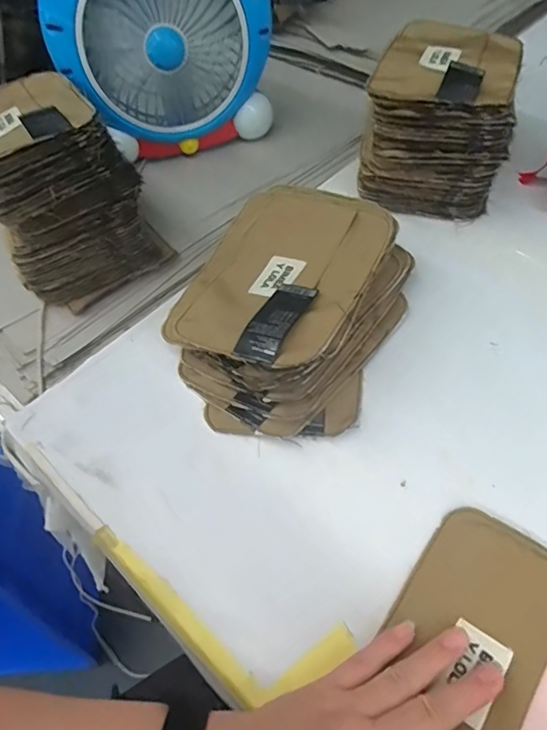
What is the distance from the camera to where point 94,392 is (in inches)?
18.23

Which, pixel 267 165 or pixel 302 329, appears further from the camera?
pixel 267 165

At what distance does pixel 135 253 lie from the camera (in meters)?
0.545

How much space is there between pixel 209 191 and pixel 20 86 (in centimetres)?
26.9

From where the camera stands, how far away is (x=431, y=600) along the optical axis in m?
0.343

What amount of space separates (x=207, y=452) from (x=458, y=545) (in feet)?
0.653

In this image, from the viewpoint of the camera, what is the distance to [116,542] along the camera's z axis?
0.389 metres

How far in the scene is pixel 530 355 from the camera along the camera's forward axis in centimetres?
46.1

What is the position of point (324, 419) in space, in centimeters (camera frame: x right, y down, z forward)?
(4.1, 4.5, 43.0)

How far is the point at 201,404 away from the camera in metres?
0.453

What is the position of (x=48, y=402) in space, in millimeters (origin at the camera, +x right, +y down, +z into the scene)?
(-196, 33, 461)

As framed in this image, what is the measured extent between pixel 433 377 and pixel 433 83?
0.928ft

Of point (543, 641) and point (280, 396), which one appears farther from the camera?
point (280, 396)

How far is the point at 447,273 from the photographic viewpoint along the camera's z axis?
0.510 meters

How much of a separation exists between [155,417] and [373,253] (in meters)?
0.233

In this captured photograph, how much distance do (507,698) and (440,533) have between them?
0.100m

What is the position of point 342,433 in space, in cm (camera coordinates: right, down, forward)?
(5.5, 5.5, 41.9)

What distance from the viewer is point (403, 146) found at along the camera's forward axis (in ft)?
1.635

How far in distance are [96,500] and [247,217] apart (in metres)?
0.292

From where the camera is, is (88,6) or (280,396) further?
(88,6)

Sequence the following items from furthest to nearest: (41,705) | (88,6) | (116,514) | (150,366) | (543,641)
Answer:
1. (88,6)
2. (150,366)
3. (116,514)
4. (543,641)
5. (41,705)

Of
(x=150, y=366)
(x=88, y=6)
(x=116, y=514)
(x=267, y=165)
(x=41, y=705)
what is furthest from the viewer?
(x=267, y=165)

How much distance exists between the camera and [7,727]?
0.270 metres
